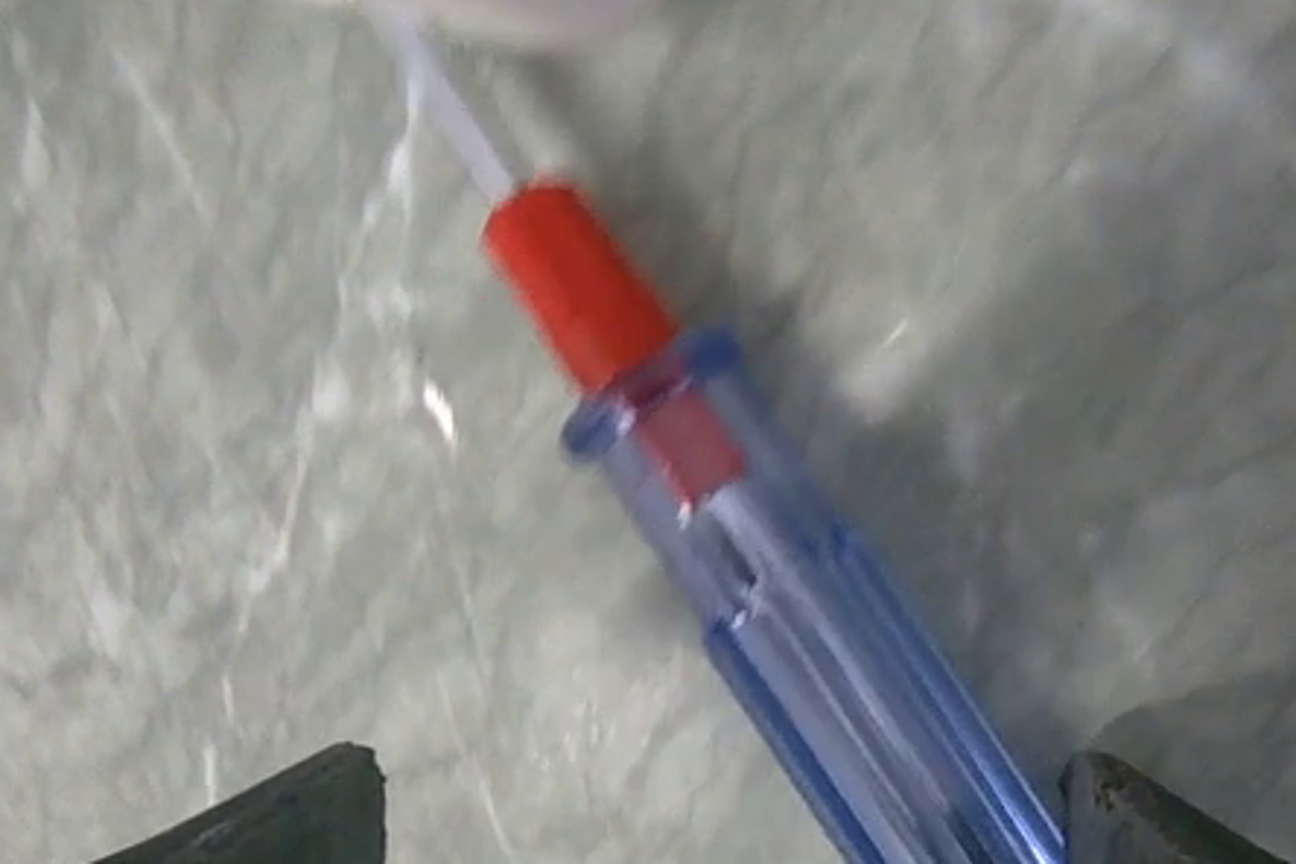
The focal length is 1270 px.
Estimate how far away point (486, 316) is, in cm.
17.0
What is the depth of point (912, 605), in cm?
15.6
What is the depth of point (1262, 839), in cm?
14.6
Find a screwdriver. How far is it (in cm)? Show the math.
Pixel: (818, 643)
Opposite edges: (671, 576), (812, 481)
Span in pixels = sqrt((812 - 671)**2 + (576 - 481)**2) = 170 px
Real span ~ 2.0 cm
Distance = focal length * real span / span in pixels = 1270 * 2.0 / 170 = 14.9 cm
